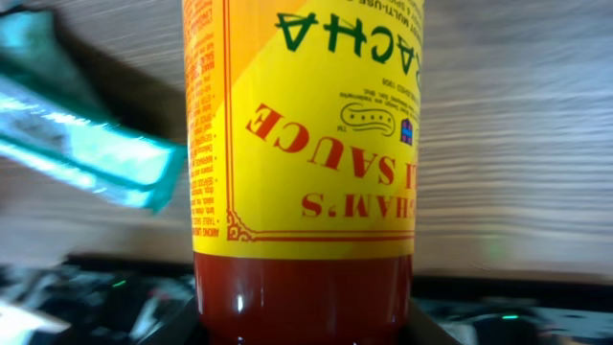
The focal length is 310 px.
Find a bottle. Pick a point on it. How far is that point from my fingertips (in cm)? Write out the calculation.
Where the fingertips would meet: pixel (302, 285), depth ~ 9.5 cm
Bottle: pixel (303, 66), depth ~ 6.0 cm
Ahead = object depth - fingertip depth = 6.0 - 9.5 = -3.5 cm
Right of the fingertips ~ 0.0 cm
Down from the fingertips ~ -5.5 cm
Distance = sqrt(ahead**2 + right**2 + down**2) = sqrt((-3.5)**2 + 0.0**2 + (-5.5)**2) = 6.5 cm
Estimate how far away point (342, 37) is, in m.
0.061
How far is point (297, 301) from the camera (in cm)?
6.1
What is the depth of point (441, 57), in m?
0.164
